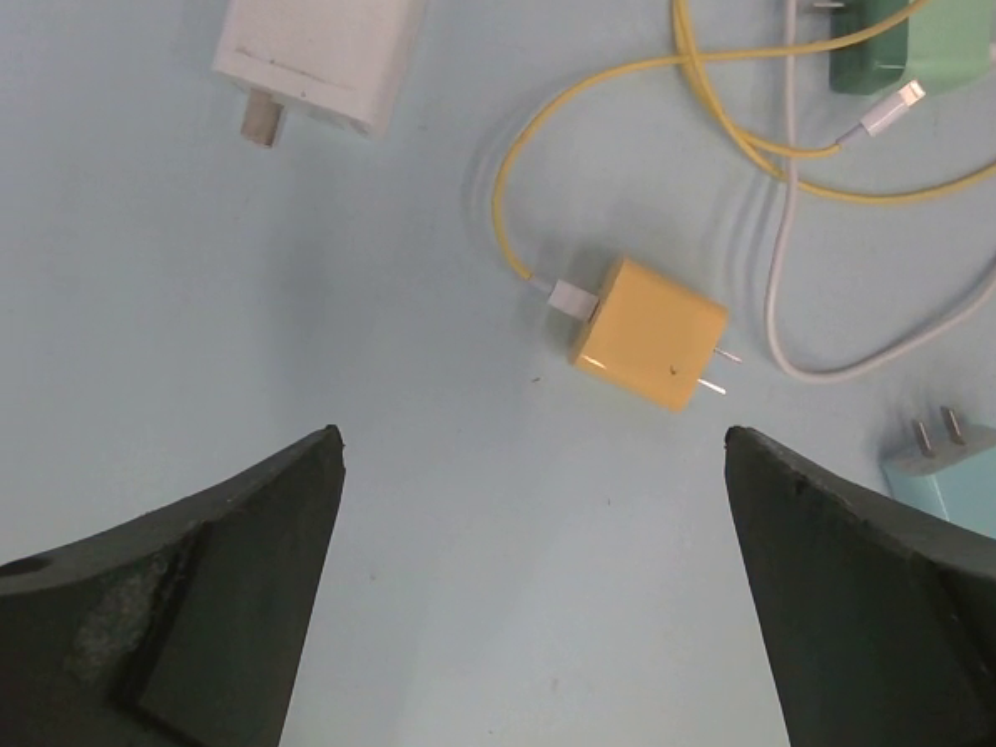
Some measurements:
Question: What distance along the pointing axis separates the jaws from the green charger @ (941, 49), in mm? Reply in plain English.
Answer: In the gripper's forward direction, the gap from the tips to the green charger @ (941, 49) measures 141 mm.

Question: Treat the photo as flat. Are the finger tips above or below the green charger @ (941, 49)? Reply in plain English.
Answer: In the photo, the finger tips are below the green charger @ (941, 49).

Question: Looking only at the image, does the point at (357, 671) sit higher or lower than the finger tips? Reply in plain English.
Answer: The point at (357, 671) is lower in the image.

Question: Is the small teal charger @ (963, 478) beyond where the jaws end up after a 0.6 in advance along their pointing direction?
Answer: yep

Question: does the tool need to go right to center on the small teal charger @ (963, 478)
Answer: yep

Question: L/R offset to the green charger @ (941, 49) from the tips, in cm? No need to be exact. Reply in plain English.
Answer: Laterally, the green charger @ (941, 49) lies away from the gripper tips by 14 cm right.

